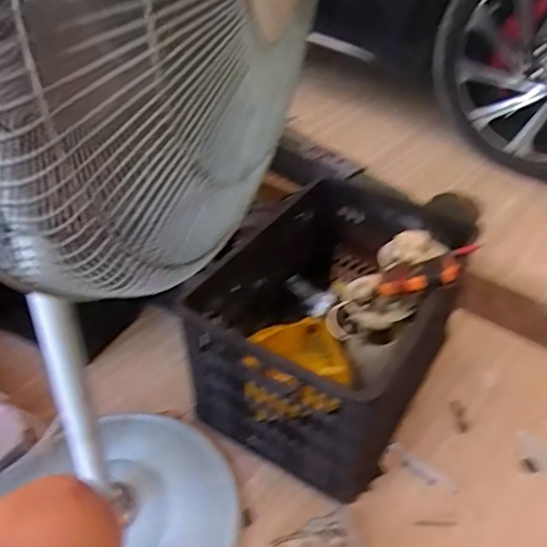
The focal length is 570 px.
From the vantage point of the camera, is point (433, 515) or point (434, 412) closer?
point (433, 515)

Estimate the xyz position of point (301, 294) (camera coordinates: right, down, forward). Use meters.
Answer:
(0.058, 0.042, 1.166)

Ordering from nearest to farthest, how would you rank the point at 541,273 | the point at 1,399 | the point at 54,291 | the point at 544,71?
the point at 54,291, the point at 1,399, the point at 541,273, the point at 544,71

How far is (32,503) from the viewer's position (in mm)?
372

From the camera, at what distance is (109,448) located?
91.3 centimetres

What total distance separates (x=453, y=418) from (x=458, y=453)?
0.224 ft

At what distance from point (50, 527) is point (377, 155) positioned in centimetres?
156.3

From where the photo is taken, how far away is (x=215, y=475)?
834 millimetres

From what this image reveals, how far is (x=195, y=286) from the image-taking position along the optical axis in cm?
87.4

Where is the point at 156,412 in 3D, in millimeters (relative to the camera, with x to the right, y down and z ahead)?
(-207, 245, 1001)

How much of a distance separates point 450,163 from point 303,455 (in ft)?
3.771

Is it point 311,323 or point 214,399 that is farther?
point 311,323

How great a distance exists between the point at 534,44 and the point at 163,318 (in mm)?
1183

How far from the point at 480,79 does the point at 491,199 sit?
1.157 ft

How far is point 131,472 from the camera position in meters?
0.871

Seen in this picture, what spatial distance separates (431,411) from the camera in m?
1.020

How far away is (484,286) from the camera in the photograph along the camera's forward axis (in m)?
1.306

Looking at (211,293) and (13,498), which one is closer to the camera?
(13,498)

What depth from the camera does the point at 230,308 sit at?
0.994 m

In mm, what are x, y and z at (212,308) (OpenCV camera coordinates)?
(-101, 58, 940)

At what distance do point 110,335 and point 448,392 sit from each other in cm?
67.0

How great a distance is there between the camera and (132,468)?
87.7cm

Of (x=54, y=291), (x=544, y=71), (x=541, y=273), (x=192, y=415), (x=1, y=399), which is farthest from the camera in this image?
(x=544, y=71)
